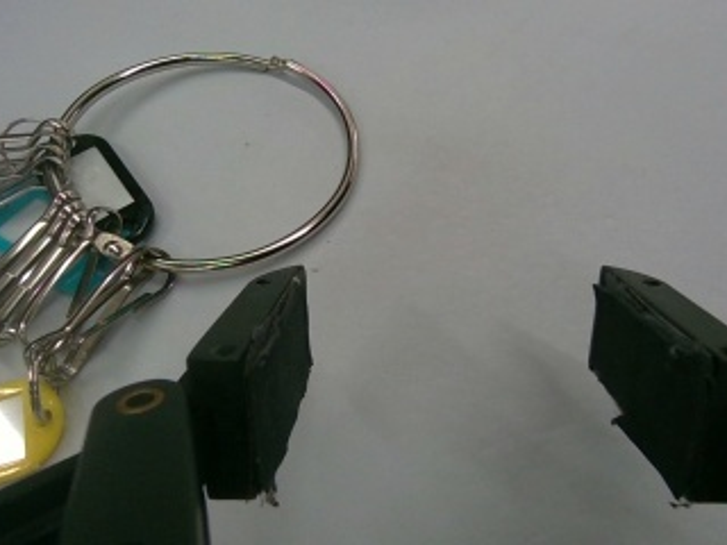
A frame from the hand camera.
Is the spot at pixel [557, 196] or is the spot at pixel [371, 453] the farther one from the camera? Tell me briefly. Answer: Probably the spot at pixel [557, 196].
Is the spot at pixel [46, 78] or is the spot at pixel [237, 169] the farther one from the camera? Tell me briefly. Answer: Probably the spot at pixel [46, 78].
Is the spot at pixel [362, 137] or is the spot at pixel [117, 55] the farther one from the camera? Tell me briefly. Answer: Probably the spot at pixel [117, 55].
